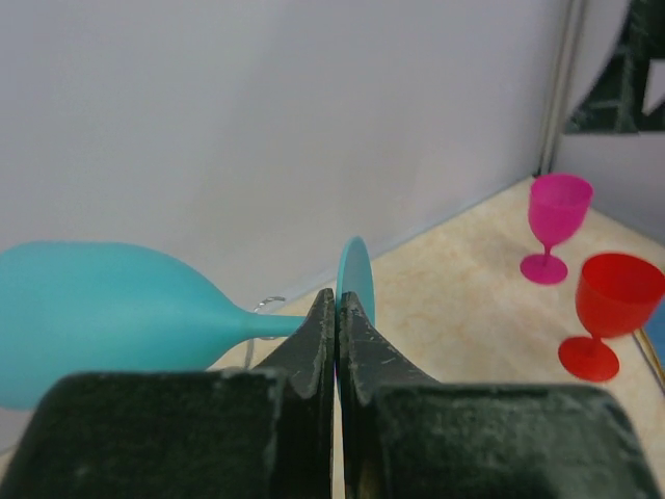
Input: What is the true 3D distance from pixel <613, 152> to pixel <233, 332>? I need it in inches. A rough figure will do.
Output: 32
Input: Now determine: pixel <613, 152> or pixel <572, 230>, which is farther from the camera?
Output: pixel <613, 152>
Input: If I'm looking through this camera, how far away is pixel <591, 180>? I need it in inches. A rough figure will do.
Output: 32
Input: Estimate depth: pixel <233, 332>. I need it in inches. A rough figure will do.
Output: 7
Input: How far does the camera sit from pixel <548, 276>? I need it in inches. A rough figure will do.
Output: 27
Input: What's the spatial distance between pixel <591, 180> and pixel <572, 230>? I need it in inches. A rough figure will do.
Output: 12
